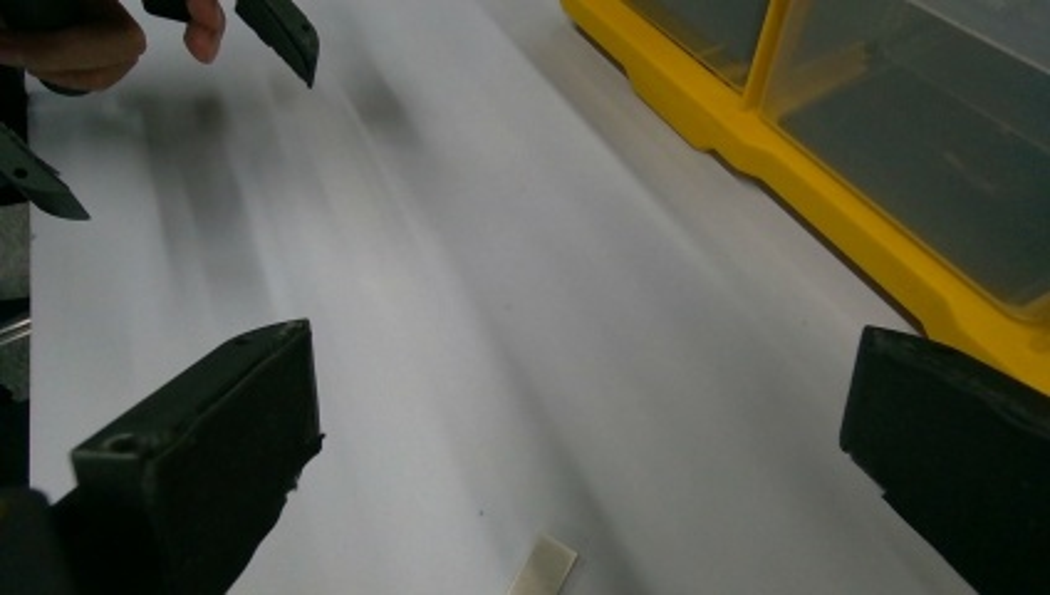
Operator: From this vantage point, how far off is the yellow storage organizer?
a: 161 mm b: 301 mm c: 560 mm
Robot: a
